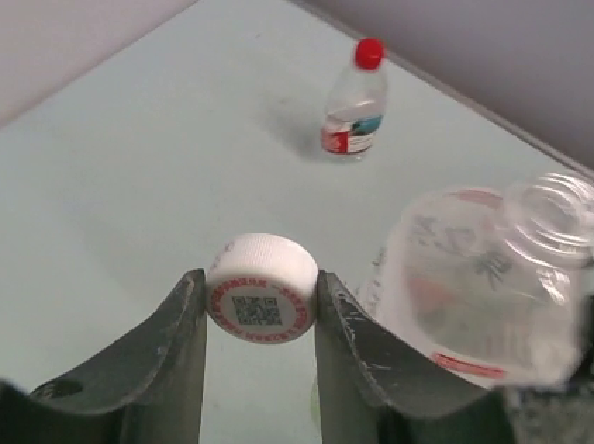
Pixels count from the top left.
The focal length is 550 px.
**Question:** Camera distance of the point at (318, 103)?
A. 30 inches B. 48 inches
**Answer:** A.

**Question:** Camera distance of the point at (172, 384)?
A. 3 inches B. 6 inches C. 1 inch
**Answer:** A.

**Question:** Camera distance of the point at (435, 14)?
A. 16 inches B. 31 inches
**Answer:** B.

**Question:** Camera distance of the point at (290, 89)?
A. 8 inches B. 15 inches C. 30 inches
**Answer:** C.

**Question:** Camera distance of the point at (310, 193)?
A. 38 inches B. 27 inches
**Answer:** B.

